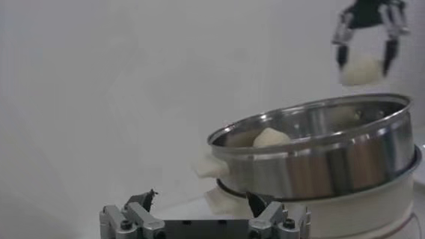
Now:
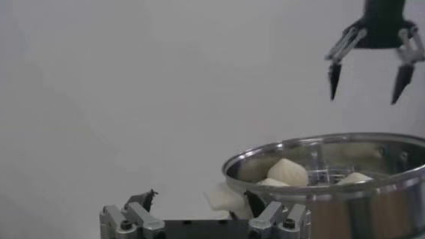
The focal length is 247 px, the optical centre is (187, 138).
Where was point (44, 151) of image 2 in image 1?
[29, 141]
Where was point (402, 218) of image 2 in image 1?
[376, 165]
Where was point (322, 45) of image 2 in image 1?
[301, 18]
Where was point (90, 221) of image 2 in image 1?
[82, 208]
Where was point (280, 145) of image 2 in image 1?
[263, 117]
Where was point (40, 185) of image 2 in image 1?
[29, 175]
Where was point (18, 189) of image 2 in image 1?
[6, 181]
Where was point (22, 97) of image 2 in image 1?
[1, 87]
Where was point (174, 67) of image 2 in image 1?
[156, 48]
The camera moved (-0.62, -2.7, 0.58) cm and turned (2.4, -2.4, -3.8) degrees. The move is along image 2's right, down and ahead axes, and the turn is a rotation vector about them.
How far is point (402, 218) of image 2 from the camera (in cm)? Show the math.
Match in image 1: (376, 165)
Lens distortion: small
Corrected for the turn = (376, 165) rotated by (-2.4, 2.4, 3.8) degrees = (392, 190)
Shift in y = 190 - 218 = -28 px
Pixels from centre = 190 - 138 = 52 px
Depth = (focal length * move down - pixels from centre * move ahead) / shift = (247 * (-2.7) - 52 * 0.58) / (-28) = (-666.9 - 30.16) / (-28) = -697.06 / (-28) = 24.9 cm
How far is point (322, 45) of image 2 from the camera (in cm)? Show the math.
Match in image 1: (301, 18)
Lens distortion: small
Corrected for the turn = (301, 18) rotated by (-2.4, 2.4, 3.8) degrees = (319, 36)
Shift in y = 36 - 45 = -9 px, too small to triangulate
Estimated depth ~ 70.5 cm
